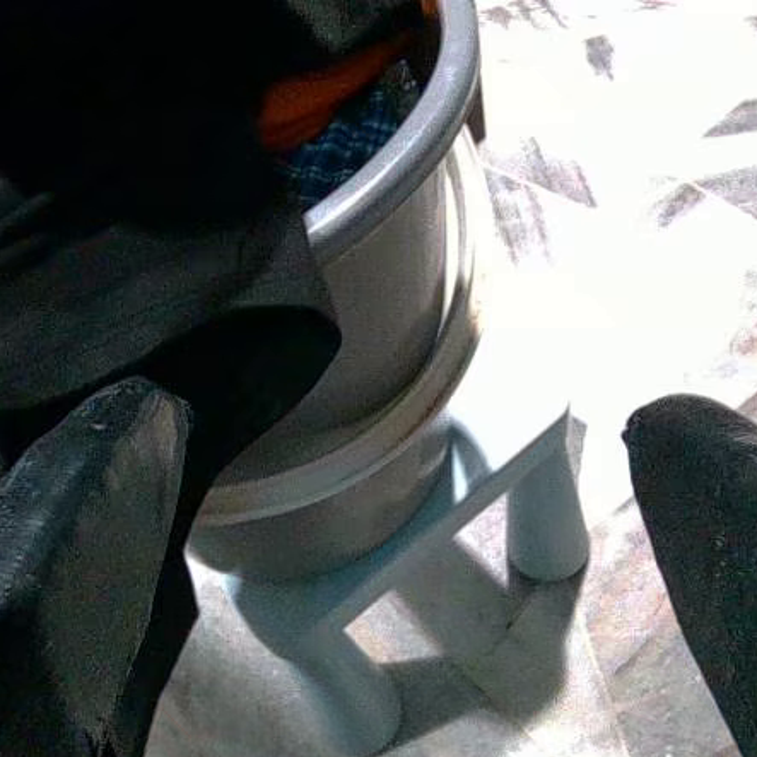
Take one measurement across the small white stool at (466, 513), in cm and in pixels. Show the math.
True size ≈ 27.9 cm
Opposite edges: (298, 672), (570, 415)
Size in the image = √((570 - 298)² + (672 - 415)²) = 374 px
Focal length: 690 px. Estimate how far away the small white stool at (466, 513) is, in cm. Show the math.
Depth = focal length · true size / size in the image = 690 · 27.9 / 374 = 51.5 cm
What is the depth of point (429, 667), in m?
0.67
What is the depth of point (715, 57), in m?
1.08
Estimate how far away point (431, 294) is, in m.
0.33
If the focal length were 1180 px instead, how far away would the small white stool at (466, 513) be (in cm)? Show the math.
Depth = focal length · true size / size in the image = 1180 · 27.9 / 374 = 88.0 cm
